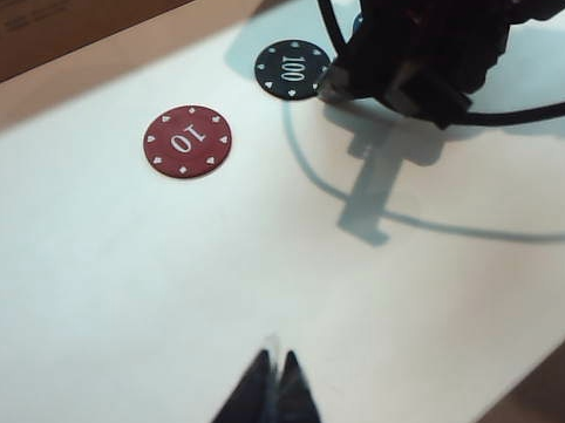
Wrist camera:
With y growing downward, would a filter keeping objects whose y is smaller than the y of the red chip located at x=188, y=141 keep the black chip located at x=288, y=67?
yes
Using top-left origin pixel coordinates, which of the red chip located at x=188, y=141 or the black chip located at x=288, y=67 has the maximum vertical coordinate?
the red chip
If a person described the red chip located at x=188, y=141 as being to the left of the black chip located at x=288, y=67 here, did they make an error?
no
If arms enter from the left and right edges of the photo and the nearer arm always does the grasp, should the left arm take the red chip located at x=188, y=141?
yes
